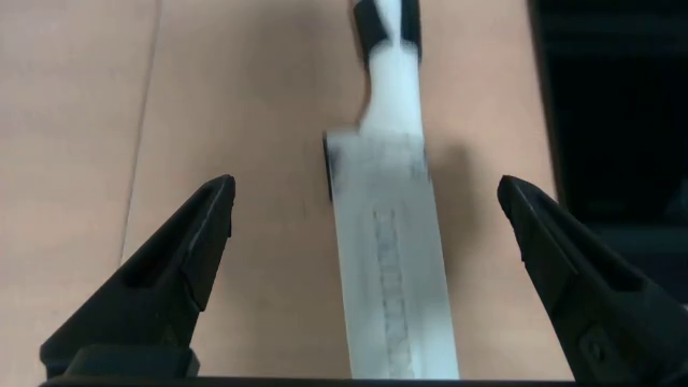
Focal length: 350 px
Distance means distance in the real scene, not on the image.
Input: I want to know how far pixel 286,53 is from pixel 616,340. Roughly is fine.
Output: 174 mm
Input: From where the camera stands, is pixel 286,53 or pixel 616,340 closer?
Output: Pixel 616,340
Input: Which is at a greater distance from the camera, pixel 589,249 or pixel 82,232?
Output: Pixel 82,232
